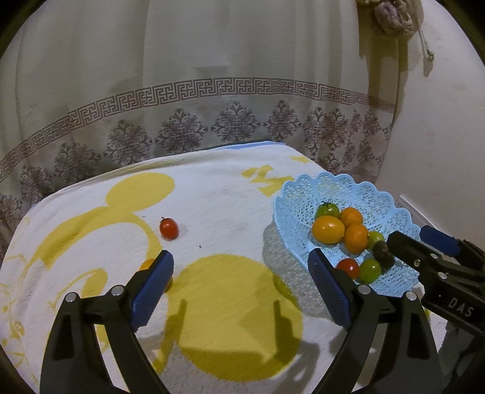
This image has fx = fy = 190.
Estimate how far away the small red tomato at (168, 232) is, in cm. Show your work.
Actual size ≈ 3.2 cm
Edge pixels: (168, 217), (168, 241)
Size in pixels = 241 - 217 = 24 px
Depth = focal length · actual size / size in pixels = 190 · 3.2 / 24 = 25.3 cm
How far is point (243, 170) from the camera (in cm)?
35.9
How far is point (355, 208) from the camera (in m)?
0.26
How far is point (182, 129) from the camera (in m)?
0.45
